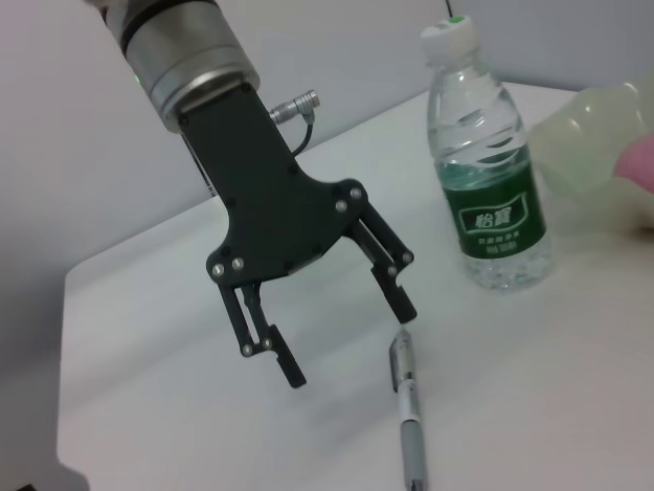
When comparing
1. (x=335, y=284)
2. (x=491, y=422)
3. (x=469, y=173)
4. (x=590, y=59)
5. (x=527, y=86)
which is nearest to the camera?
(x=491, y=422)

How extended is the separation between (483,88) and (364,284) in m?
0.193

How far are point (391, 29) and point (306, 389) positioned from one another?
1.963 feet

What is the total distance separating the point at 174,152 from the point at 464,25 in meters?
0.537

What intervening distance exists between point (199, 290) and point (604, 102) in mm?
399

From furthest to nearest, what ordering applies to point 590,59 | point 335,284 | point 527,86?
point 527,86, point 590,59, point 335,284

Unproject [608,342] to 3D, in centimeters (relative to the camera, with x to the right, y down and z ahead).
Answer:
(15.8, 5.5, 35.8)

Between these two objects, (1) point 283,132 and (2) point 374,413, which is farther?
(1) point 283,132

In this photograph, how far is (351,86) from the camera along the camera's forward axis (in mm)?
875

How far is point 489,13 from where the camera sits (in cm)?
79.1

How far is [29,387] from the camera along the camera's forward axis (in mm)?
857

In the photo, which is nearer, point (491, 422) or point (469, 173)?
point (491, 422)

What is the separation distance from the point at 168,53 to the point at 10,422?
73.2 cm

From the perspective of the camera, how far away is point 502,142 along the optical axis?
0.382 m

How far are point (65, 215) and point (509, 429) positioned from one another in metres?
0.644

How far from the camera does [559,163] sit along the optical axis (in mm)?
494

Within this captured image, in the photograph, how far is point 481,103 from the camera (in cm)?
37.8

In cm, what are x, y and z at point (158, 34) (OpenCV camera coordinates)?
(-8.1, -10.2, 31.0)

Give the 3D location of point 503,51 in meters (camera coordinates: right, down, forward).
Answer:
(0.223, -0.245, 0.803)

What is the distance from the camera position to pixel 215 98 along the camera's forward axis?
31.4 centimetres

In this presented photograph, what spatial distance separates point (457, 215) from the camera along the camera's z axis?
0.414m

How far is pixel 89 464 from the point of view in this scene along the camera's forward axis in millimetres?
439

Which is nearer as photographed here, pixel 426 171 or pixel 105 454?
pixel 105 454
